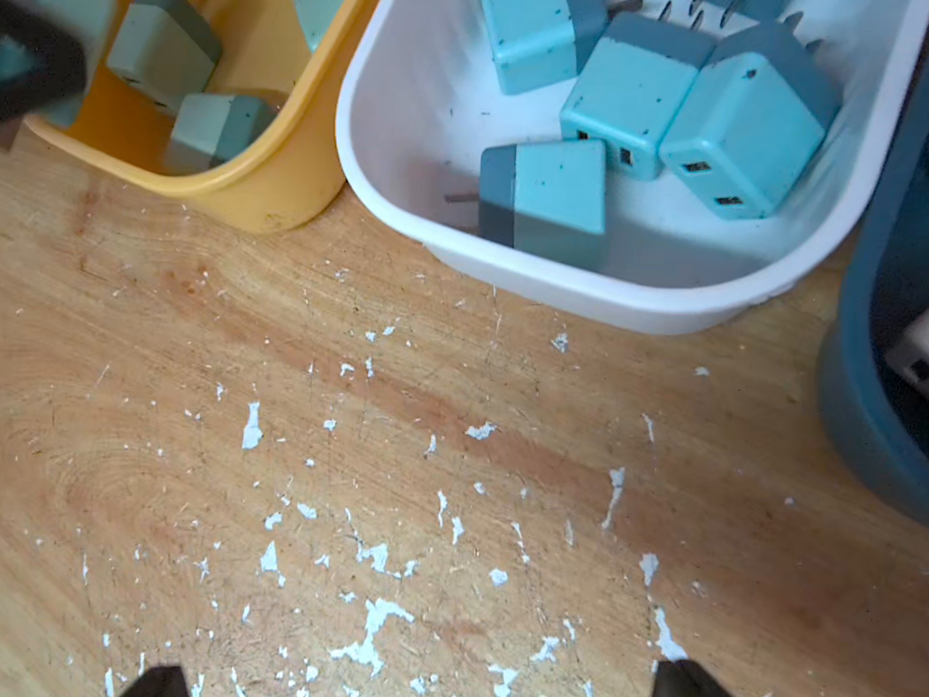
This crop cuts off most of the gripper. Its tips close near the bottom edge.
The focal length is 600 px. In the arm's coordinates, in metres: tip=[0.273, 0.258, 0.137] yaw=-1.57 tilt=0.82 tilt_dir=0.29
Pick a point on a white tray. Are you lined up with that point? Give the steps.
White tray: pixel (422, 110)
Going straight down, the gripper lands at: (527, 624)
Error right in the image ≈ -0.032 m
Error up in the image ≈ 0.190 m
Image right, in the arm's axes = (cos(yaw), sin(yaw)) = (cos(-1.57), sin(-1.57)) = (0.001, -1.000)
Image up, in the arm's axes = (-sin(yaw), cos(yaw)) = (1.000, 0.001)
Move = error right × image right + error up × image up = -0.032 × (0.001, -1.000) + 0.190 × (1.000, 0.001) = (0.190, 0.032) m
Target = tip + move = (0.273, 0.258) + (0.190, 0.032) = (0.463, 0.290) m
Distance to move = √(0.190² + 0.032²) = 0.193 m
Lined up (within 0.02 m)? 0.193 ≥ 0.02, so no
